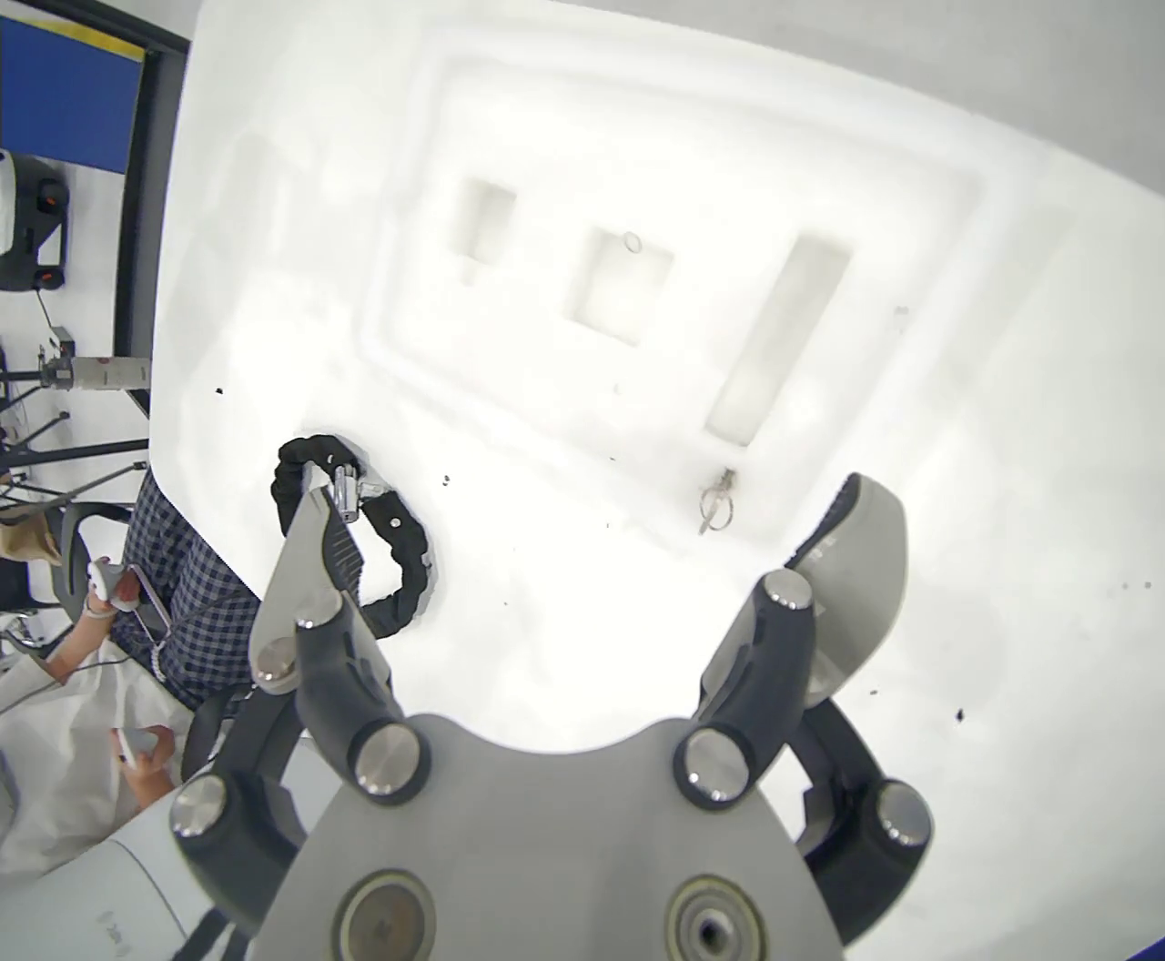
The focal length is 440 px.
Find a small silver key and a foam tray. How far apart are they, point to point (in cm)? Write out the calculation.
Small silver key: pixel (714, 506), depth ≈ 21.6 cm
Foam tray: pixel (636, 165), depth ≈ 20.4 cm
Difference in the image plane ≈ 17.1 cm
Depth difference = 21.6 − 20.4 = 1.2 cm
Total distance = √(difference in the image plane² + depth difference²) = √(17.1² + 1.2²) = 17.1 cm
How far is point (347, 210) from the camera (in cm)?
33.1
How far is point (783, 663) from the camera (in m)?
0.072
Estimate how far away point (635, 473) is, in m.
0.232
